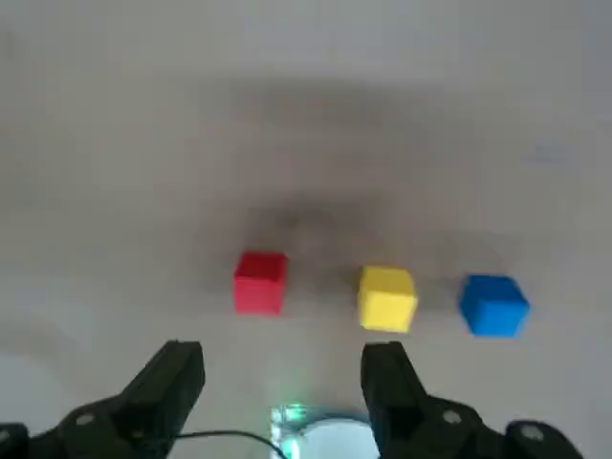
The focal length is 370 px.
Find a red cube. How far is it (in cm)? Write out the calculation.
Location: (260, 276)
Edges: (258, 313), (261, 253)
Size in the image = sqrt((261 - 258)**2 + (313 - 253)**2) = 60 px
Real size ~ 6.4 cm
Distance = focal length * real size / size in the image = 370 * 6.4 / 60 = 39.5 cm
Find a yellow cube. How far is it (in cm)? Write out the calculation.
Location: (387, 295)
Edges: (385, 329), (391, 268)
Size in the image = sqrt((391 - 385)**2 + (329 - 268)**2) = 61 px
Real size ~ 6.7 cm
Distance = focal length * real size / size in the image = 370 * 6.7 / 61 = 40.6 cm
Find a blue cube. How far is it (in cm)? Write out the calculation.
Location: (493, 305)
Edges: (494, 275), (494, 336)
Size in the image = 336 - 275 = 61 px
Real size ~ 6.5 cm
Distance = focal length * real size / size in the image = 370 * 6.5 / 61 = 39.4 cm
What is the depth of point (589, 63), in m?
0.306
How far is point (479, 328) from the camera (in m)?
0.393
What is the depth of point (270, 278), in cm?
37.1
